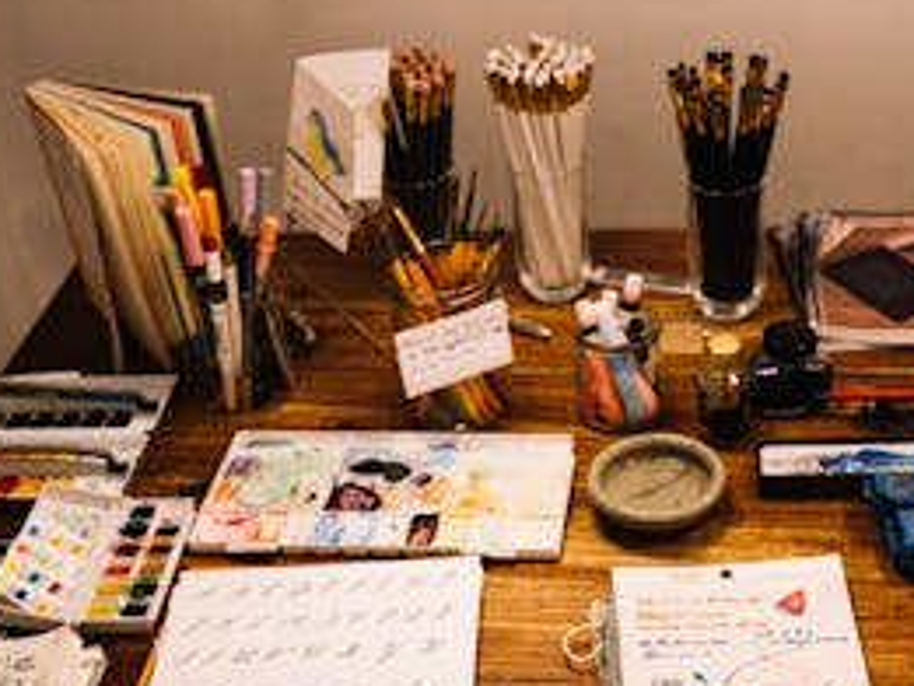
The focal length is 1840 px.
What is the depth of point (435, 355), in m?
1.261
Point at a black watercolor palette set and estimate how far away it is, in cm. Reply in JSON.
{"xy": [40, 439], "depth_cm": 129.0}
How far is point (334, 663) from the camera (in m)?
1.131
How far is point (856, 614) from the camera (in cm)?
116.1
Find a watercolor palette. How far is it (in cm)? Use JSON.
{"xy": [390, 495], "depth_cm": 125.1}
